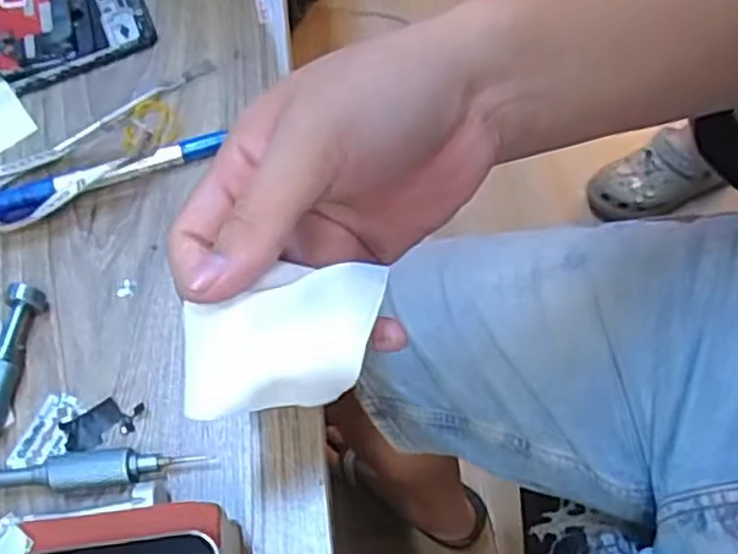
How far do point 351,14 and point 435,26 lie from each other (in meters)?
1.235

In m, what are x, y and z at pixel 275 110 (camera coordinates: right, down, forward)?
(-0.035, -0.059, 0.285)

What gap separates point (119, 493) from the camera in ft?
1.013

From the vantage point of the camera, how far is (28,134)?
0.416 metres

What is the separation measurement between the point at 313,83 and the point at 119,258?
0.488ft

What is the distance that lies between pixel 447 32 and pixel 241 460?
0.188 metres

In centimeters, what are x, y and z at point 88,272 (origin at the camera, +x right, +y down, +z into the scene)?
(-13.7, -0.1, 36.9)

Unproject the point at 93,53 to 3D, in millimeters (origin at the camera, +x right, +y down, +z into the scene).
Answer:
(-152, -120, 428)

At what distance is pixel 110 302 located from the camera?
36.0 cm

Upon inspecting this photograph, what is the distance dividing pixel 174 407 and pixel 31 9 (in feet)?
0.841

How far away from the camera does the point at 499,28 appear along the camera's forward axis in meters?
0.308

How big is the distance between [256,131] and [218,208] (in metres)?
0.031

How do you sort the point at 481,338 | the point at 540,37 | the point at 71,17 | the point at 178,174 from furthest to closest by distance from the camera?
the point at 481,338 > the point at 71,17 > the point at 178,174 > the point at 540,37

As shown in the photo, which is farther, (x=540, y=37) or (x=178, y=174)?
(x=178, y=174)

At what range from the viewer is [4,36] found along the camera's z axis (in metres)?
0.425

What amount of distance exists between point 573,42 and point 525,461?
0.991 ft

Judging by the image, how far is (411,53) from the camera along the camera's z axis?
286 mm

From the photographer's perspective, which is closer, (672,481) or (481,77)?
(481,77)

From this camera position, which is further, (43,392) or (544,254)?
(544,254)

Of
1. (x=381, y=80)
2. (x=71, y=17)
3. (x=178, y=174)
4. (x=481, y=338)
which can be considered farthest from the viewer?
(x=481, y=338)

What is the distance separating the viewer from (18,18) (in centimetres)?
43.8

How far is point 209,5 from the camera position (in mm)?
451

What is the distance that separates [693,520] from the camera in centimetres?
43.6
